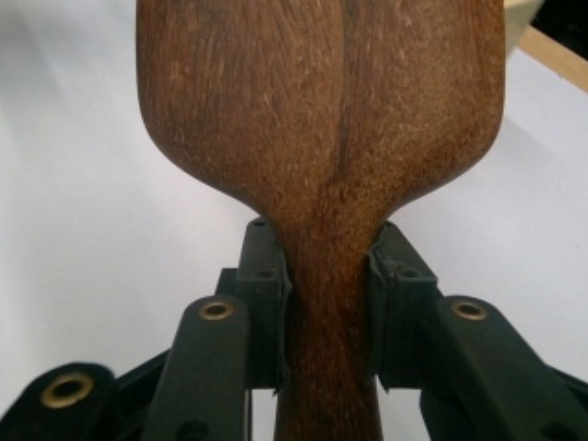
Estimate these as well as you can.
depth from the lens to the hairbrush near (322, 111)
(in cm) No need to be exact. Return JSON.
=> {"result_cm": 8}
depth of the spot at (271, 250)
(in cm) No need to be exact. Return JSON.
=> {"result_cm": 9}
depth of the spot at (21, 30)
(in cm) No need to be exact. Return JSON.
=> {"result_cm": 33}
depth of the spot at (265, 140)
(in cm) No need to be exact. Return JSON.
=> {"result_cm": 8}
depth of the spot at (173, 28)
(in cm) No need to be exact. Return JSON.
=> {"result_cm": 8}
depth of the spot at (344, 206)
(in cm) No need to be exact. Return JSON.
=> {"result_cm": 8}
